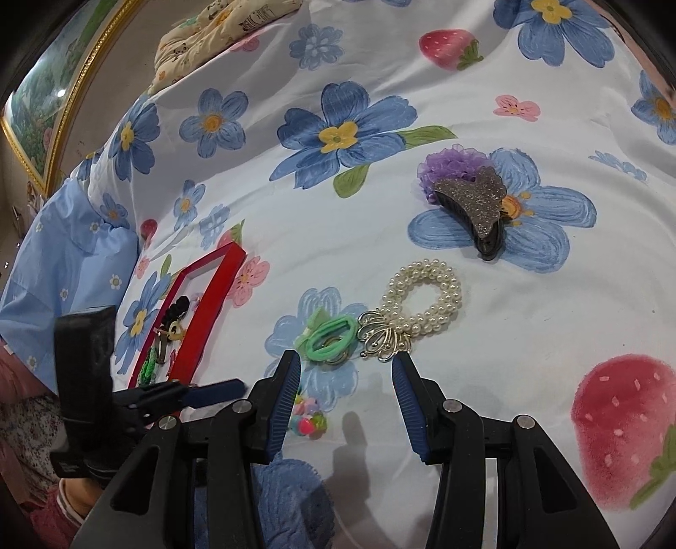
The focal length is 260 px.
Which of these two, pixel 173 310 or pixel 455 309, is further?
pixel 173 310

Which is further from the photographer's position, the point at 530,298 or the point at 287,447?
the point at 287,447

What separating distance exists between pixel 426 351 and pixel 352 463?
3.48 inches

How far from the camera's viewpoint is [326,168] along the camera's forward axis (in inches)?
14.73

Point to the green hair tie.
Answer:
(330, 340)

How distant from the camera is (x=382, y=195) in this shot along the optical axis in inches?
11.11

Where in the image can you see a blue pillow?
(64,262)

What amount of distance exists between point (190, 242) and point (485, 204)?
0.60m

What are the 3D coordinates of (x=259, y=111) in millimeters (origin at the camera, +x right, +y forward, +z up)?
(-174, 427, 370)

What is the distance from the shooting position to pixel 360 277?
0.749 feet

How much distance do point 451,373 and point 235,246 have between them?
0.33 m

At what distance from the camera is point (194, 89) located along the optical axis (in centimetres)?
37.6

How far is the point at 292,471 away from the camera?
0.428 feet

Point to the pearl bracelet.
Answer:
(423,298)

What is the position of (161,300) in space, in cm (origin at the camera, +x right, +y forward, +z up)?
(-39.1, 46.0, -2.3)

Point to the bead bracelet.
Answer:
(307, 418)

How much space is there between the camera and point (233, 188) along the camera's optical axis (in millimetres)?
502

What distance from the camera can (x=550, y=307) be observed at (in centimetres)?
13.0

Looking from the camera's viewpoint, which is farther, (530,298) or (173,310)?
(173,310)

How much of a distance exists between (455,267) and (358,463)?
153 mm

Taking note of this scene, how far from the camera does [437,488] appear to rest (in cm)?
10.3
